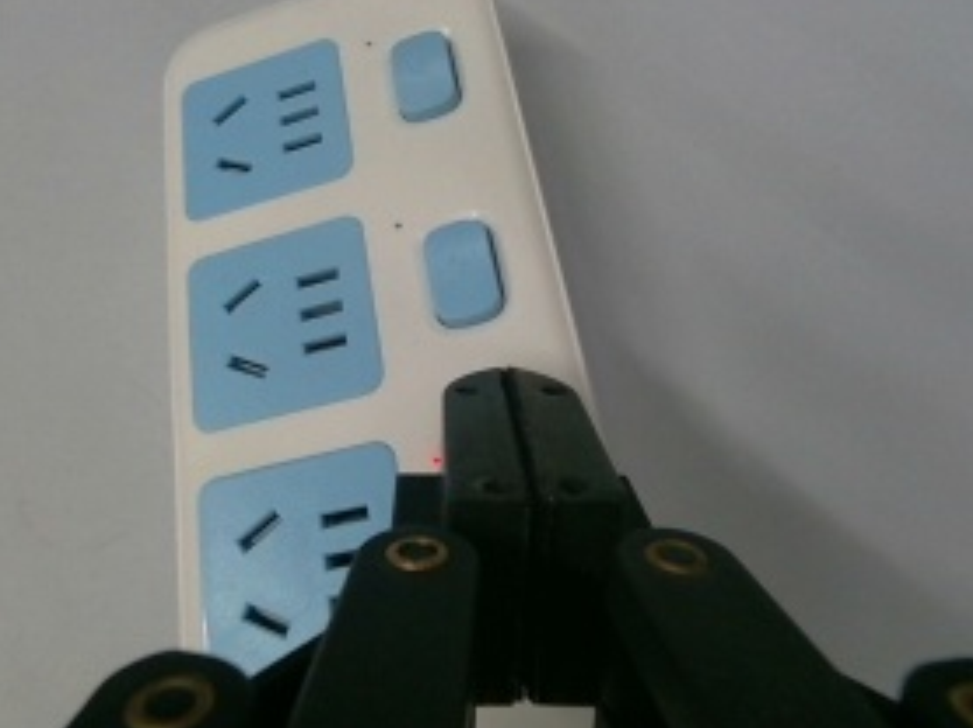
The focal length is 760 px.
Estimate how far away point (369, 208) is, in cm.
13.4
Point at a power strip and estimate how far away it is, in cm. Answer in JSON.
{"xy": [281, 271], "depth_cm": 13.4}
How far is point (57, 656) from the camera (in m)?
0.154
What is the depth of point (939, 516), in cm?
12.1
